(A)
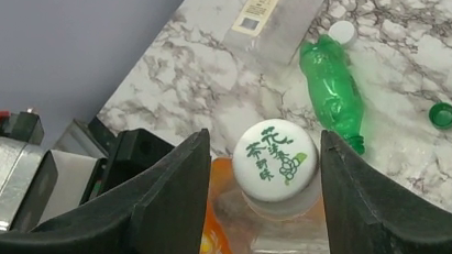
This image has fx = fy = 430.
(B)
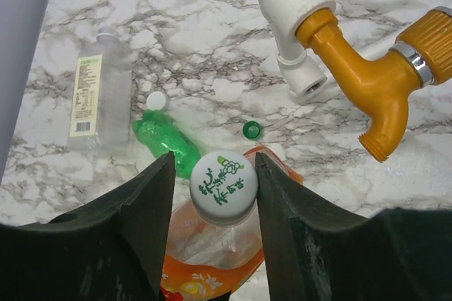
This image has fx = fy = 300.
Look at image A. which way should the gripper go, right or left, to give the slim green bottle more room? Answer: left
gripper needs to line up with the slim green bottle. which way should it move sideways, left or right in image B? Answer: left
